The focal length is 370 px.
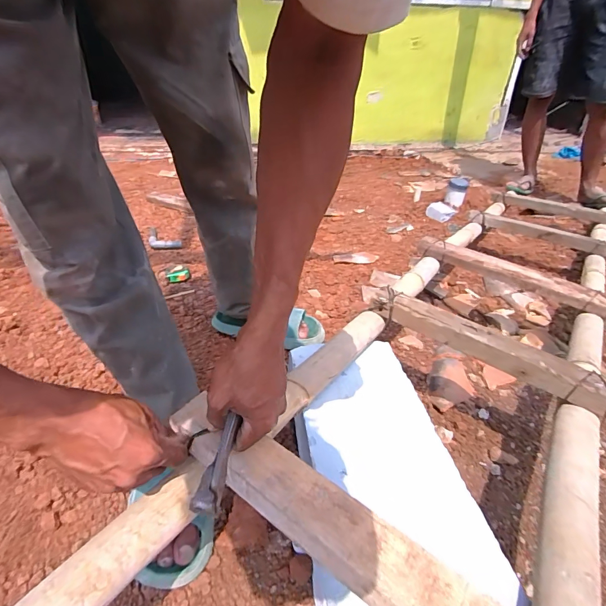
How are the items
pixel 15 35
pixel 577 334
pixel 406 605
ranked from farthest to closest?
pixel 577 334 → pixel 15 35 → pixel 406 605

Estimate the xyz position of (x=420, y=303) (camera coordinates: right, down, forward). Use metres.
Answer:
(0.220, 0.001, 0.684)

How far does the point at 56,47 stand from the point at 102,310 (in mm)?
283

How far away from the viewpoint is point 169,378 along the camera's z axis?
1.799 ft

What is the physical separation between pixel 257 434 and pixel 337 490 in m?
0.097

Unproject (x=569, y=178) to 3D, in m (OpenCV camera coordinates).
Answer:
(1.594, -0.749, 2.173)

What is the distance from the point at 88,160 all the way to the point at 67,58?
0.331ft

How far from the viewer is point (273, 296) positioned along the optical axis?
0.327 m

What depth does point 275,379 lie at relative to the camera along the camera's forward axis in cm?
34.5

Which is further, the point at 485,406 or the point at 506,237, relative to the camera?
the point at 506,237

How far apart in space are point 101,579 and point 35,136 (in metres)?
0.408

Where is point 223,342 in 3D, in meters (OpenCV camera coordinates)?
(-0.198, 0.098, 0.921)

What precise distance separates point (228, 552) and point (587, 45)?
2.126m

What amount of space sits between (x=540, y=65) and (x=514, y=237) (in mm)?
757

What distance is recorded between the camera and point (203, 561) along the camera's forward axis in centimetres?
51.1

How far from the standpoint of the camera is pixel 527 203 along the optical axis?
168.8 centimetres

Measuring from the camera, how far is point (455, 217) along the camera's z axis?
1.730m

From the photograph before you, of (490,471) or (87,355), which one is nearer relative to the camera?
(490,471)

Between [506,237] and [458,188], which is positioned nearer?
[506,237]

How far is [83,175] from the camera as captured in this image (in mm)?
403

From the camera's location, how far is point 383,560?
31.8 cm

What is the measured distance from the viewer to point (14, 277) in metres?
1.134

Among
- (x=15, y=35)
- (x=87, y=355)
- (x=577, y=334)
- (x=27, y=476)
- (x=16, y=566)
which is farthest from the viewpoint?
(x=87, y=355)
